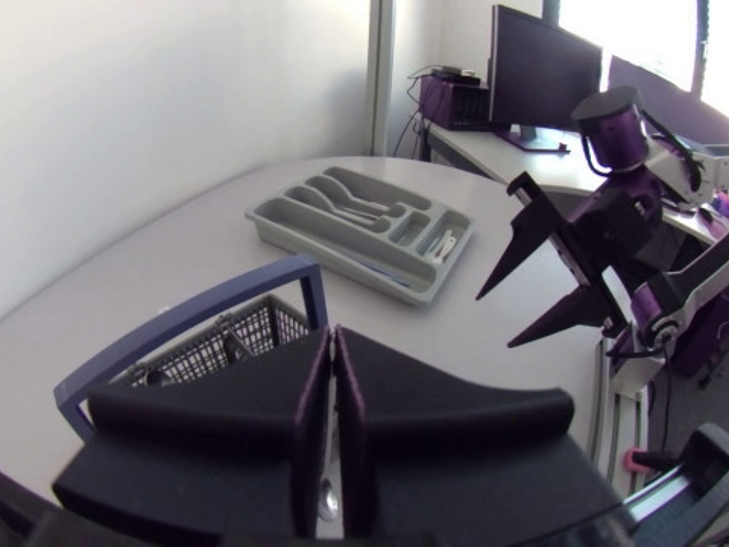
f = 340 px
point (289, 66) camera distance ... 845 mm.
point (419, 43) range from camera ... 1558 mm.
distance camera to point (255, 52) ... 722 mm.
